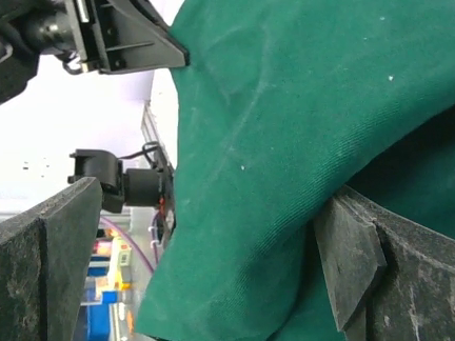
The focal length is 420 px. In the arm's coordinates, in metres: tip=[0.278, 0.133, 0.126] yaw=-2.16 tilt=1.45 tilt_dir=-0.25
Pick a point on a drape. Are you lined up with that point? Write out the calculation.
Drape: pixel (305, 111)
Spot straight below the gripper: (258, 187)
Gap right in the image: about 0.019 m
Gap up in the image: about 0.026 m
Image right, in the arm's axes = (cos(yaw), sin(yaw)) = (cos(-2.16), sin(-2.16)) = (-0.556, -0.831)
Image up, in the arm's axes = (-sin(yaw), cos(yaw)) = (0.831, -0.556)
Move = gap right * image right + gap up * image up = 0.019 * (-0.556, -0.831) + 0.026 * (0.831, -0.556) = (0.011, -0.030) m
Target = tip + move = (0.278, 0.133) + (0.011, -0.030) = (0.289, 0.103) m
Distance to move = sqrt(0.011^2 + (-0.030)^2) = 0.032 m
Lined up (within 0.02 m)? 0.032 >= 0.02, so no
